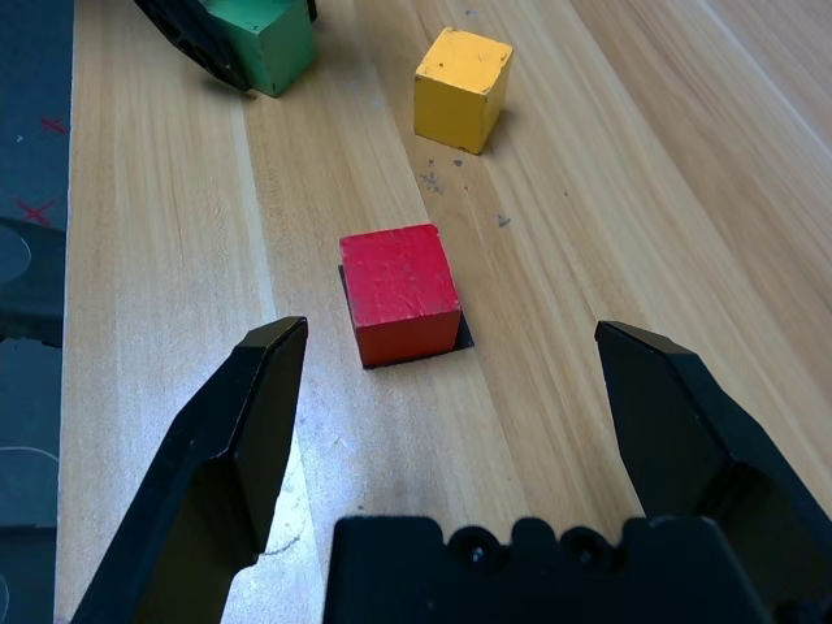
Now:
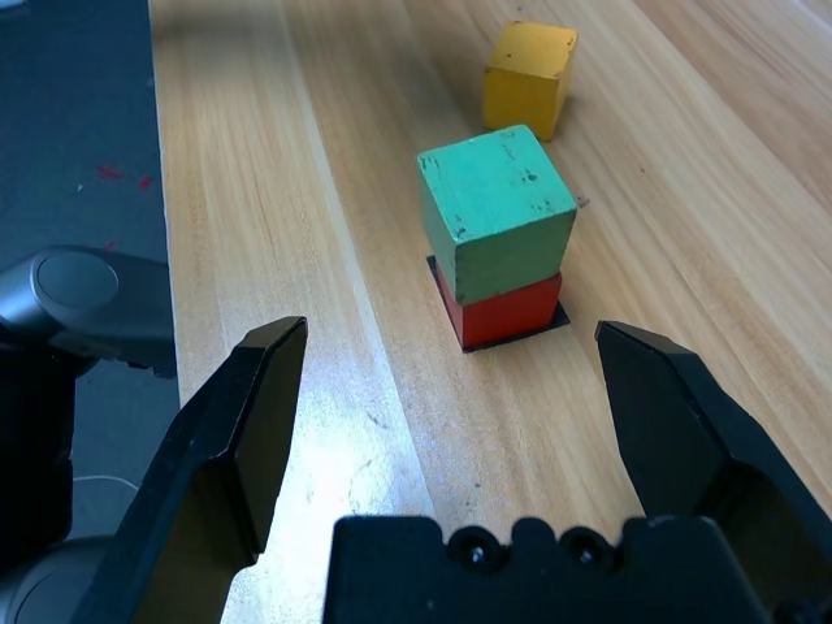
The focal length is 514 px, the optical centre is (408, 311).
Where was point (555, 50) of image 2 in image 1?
[488, 64]
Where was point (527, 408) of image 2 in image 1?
[420, 431]
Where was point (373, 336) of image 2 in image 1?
hidden
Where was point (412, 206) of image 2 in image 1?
[331, 210]
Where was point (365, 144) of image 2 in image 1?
[291, 141]
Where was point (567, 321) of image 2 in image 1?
[471, 344]
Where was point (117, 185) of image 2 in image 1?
[62, 144]
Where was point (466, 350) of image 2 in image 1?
[366, 367]
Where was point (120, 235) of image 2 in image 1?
[62, 198]
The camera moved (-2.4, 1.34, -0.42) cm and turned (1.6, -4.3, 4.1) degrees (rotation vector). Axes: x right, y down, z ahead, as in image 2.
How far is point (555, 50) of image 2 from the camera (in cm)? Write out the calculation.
In image 1: (488, 64)
Lens distortion: small
Corrected for the turn = (488, 64) rotated by (-1.6, 4.3, -4.1) degrees = (509, 72)
Disparity in x = 509 - 555 = -46 px
Pixels from centre = 509 - 408 = 101 px
Depth = (focal length * move right - pixels from centre * move ahead) / disparity = (514 * (-2.4) - 101 * (-0.42)) / (-46) = (-1233.6 - (-42.42)) / (-46) = -1191.18 / (-46) = 25.9 cm
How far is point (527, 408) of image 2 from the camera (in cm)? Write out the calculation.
In image 1: (420, 431)
Lens distortion: small
Corrected for the turn = (420, 431) rotated by (-1.6, 4.3, -4.1) degrees = (468, 444)
Disparity in x = 468 - 527 = -59 px
Pixels from centre = 468 - 408 = 60 px
Depth = (focal length * move right - pixels from centre * move ahead) / disparity = (514 * (-2.4) - 60 * (-0.42)) / (-59) = (-1233.6 - (-25.2)) / (-59) = -1208.4 / (-59) = 20.5 cm
